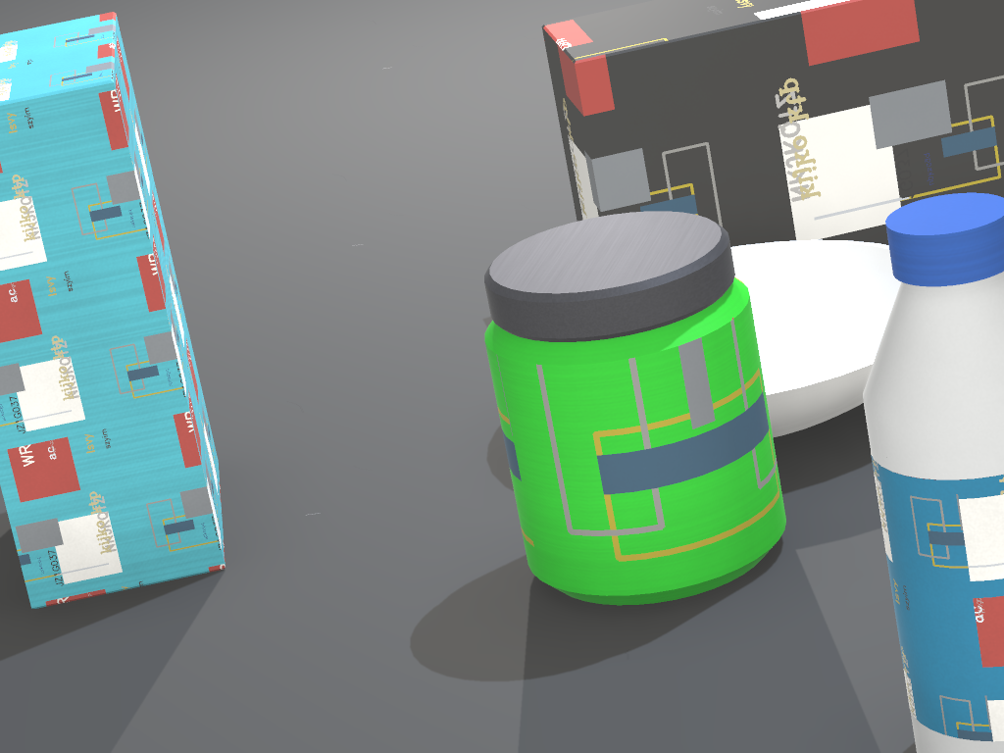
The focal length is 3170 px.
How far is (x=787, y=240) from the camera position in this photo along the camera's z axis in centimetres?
115.1

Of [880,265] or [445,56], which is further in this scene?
[445,56]

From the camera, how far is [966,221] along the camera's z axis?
29.67 inches

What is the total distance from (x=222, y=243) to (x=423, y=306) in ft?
0.521

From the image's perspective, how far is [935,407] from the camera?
755mm

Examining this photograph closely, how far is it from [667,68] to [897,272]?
0.374 meters

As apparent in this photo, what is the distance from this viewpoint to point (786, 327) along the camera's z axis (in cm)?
110.7

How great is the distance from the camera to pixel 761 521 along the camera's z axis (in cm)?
93.2

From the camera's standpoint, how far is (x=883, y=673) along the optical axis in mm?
861

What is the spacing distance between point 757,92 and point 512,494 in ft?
0.637

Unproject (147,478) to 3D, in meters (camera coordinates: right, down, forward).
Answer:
(-0.112, 0.032, 1.001)

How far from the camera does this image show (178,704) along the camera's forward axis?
92.4 centimetres

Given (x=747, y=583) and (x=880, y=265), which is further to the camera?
(x=880, y=265)

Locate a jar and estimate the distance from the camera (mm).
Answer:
[632, 407], 903 mm

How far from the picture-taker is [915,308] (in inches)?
29.91

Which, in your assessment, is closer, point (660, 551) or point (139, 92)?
point (660, 551)

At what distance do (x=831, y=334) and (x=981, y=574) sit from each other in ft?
1.100

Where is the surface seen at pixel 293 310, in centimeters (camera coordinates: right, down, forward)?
(-8.2, -2.6, 125.1)
